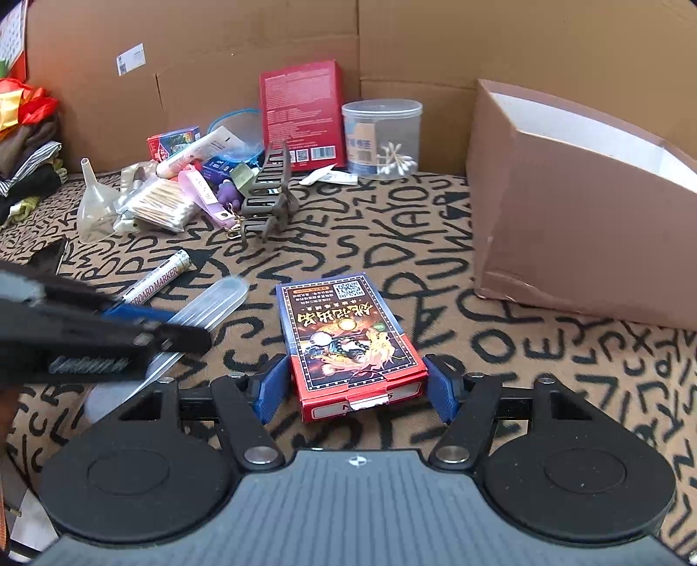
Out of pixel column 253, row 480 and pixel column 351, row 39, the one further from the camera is pixel column 351, row 39.
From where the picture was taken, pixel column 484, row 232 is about 213 mm away.
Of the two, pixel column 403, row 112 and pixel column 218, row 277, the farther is pixel column 403, row 112.
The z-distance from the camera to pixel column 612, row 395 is 145 mm.
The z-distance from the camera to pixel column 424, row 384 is 129 mm.
